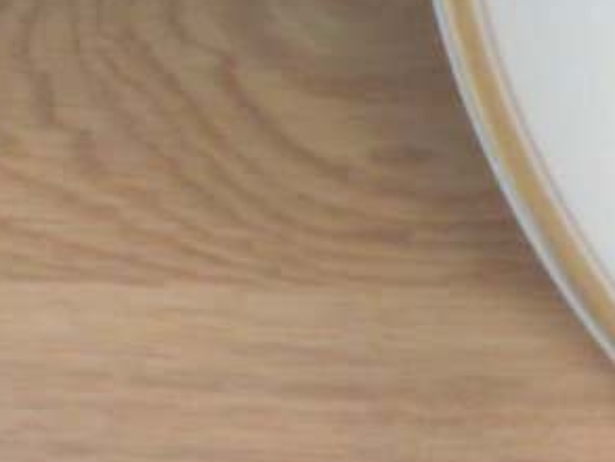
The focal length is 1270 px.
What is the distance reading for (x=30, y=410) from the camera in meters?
0.20

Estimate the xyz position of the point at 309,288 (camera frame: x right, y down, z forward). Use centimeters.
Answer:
(0.0, 0.9, 20.4)

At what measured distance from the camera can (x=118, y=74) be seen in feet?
0.67

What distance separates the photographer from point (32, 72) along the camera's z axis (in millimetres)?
204

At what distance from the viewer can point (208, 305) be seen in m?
0.20

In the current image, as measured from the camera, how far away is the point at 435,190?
0.20m

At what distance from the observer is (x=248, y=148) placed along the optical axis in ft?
0.67

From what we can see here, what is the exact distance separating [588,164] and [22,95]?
0.294 feet

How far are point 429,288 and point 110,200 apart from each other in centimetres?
5.3

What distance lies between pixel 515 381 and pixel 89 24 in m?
0.09

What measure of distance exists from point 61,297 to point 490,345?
6.9 centimetres

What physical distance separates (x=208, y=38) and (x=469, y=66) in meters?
0.05

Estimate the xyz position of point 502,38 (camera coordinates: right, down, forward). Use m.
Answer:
(0.027, -0.027, 0.177)

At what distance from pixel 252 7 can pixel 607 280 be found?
0.234 feet

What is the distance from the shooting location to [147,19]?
20.5 centimetres

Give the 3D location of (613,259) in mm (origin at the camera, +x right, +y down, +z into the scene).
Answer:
(42, 4, 179)

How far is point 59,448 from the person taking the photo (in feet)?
0.67

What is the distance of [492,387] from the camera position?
0.671ft
